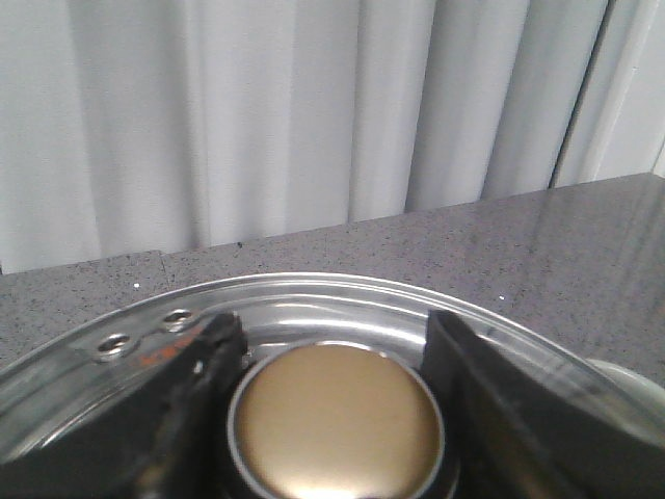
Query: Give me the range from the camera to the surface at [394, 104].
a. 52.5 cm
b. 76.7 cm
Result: a.
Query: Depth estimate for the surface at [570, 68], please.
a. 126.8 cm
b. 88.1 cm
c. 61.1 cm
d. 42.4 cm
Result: c.
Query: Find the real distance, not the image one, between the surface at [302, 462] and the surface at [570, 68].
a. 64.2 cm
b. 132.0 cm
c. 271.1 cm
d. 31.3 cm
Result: a.
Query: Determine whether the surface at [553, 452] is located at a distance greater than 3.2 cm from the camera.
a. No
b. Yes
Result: b.
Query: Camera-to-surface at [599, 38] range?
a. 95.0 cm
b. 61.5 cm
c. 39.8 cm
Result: b.
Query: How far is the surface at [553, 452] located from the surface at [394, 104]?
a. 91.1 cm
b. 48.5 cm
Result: b.
